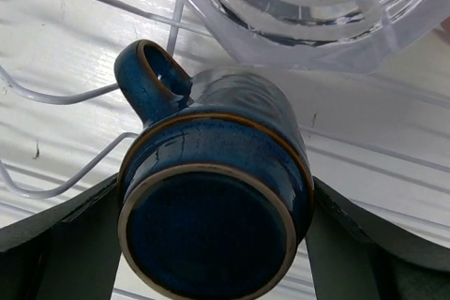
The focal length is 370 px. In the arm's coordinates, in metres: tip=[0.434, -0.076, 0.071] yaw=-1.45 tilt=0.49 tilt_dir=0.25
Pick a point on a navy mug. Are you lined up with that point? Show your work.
Navy mug: pixel (213, 220)
Spot straight below the gripper: (215, 181)
Offset right in the picture ≈ 0.005 m
Offset up in the picture ≈ 0.015 m, ignoring height (the point only appears below the landing spot because of the viewpoint)
Picture right, in the arm's axes = (cos(yaw), sin(yaw)) = (cos(-1.45), sin(-1.45)) = (0.121, -0.993)
Picture up, in the arm's axes = (-sin(yaw), cos(yaw)) = (0.993, 0.121)
Move = offset right · picture right + offset up · picture up = 0.005 · (0.121, -0.993) + 0.015 · (0.993, 0.121) = (0.015, -0.003) m
New position = tip + move = (0.434, -0.076) + (0.015, -0.003) = (0.449, -0.079) m
Distance to move = √(0.015² + (-0.003)²) = 0.015 m
Lined up (within 0.02 m)? 0.015 < 0.02, so yes
